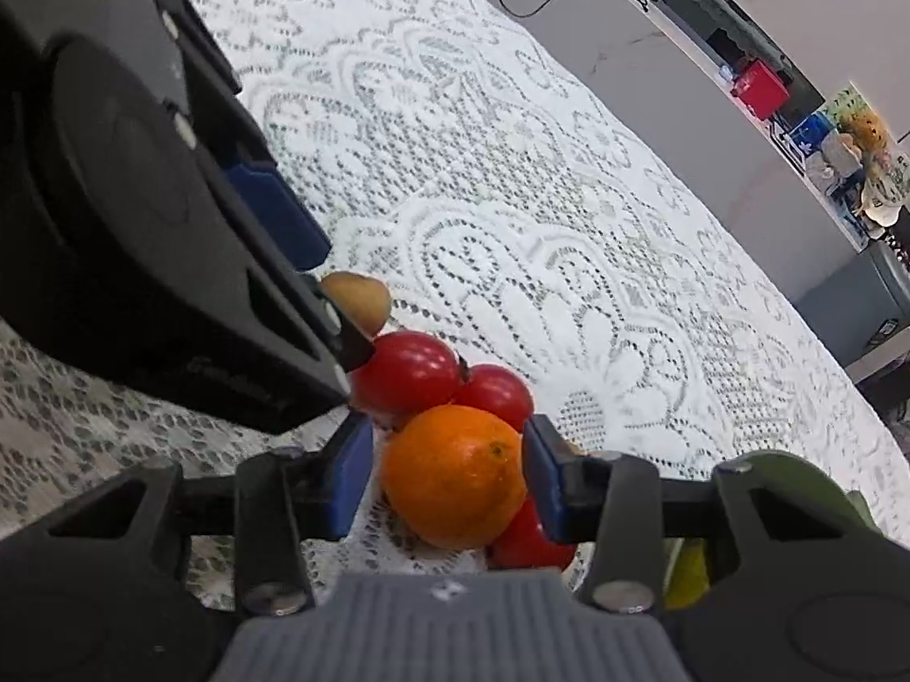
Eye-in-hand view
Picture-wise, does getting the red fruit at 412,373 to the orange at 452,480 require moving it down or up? Down
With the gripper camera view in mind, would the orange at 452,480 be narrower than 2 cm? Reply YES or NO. NO
